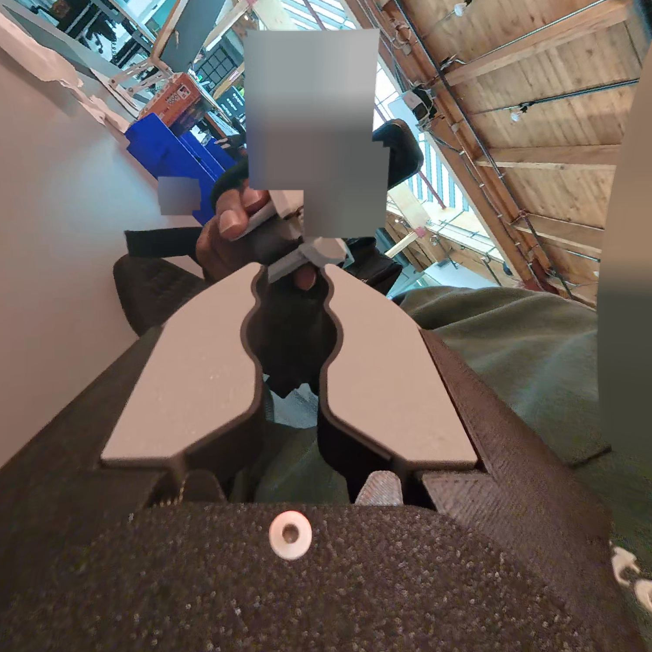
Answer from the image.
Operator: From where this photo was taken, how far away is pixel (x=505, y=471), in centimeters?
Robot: Around 6.8 cm.
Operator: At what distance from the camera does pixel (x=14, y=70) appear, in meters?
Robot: It's roughly 0.373 m from the lens.
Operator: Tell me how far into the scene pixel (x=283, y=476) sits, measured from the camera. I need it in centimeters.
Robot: About 24.4 cm.
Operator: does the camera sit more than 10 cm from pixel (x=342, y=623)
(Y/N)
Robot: N
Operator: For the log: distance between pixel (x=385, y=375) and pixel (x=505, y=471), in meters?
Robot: 0.028 m or so.
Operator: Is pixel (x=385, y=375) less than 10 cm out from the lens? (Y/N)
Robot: Y
